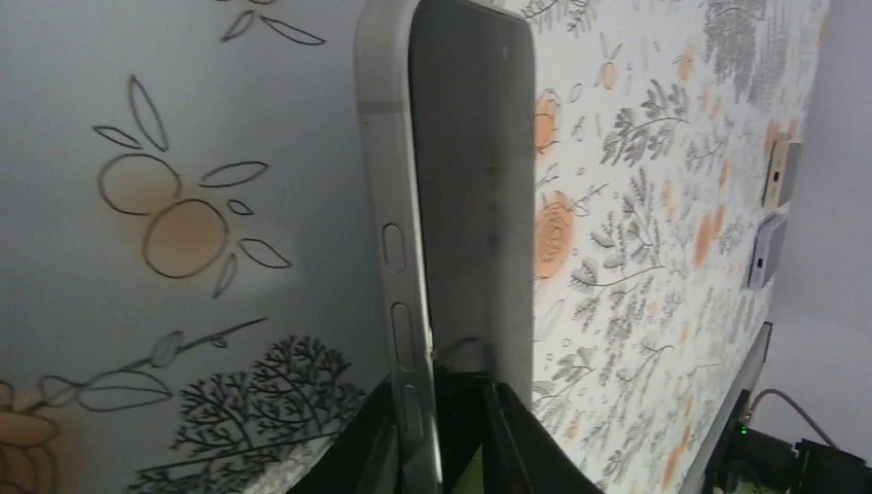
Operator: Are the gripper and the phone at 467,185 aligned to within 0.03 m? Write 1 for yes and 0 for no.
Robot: 0
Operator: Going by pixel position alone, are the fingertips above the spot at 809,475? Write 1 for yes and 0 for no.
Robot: 1.
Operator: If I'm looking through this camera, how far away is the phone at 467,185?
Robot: Approx. 0.096 m.
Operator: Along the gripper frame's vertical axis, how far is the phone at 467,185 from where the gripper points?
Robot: Up: 0.042 m.
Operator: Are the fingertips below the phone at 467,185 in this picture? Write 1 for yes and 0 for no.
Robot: 1.
